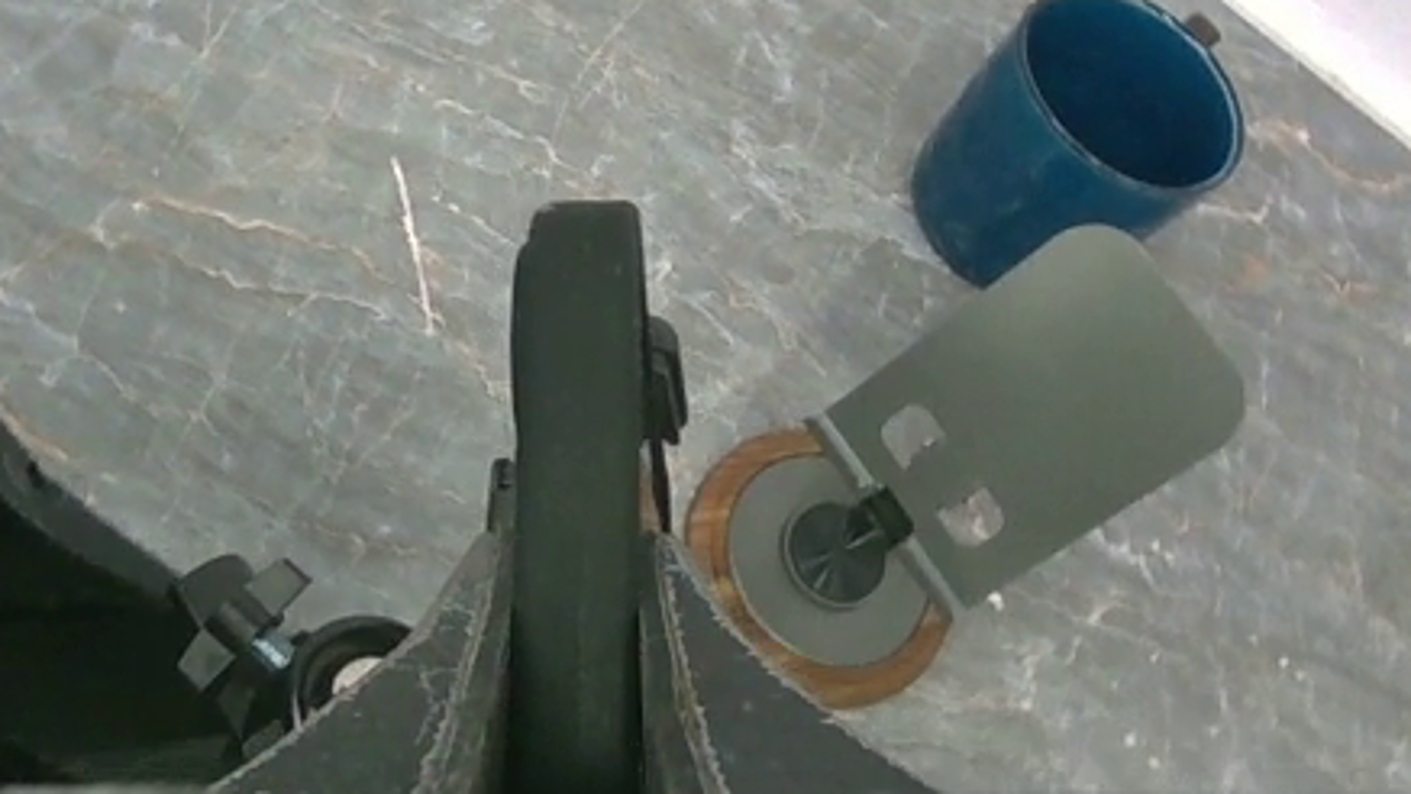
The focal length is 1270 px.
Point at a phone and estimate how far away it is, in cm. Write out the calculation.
Pixel: (586, 353)
Edges: (514, 559), (644, 559)
Size in the image = 644 - 514 = 130 px
Real size ~ 1.3 cm
Depth = focal length * real size / size in the image = 1270 * 1.3 / 130 = 12.7 cm
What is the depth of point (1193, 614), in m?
0.45
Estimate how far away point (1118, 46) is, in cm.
46.1
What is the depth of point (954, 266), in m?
0.48
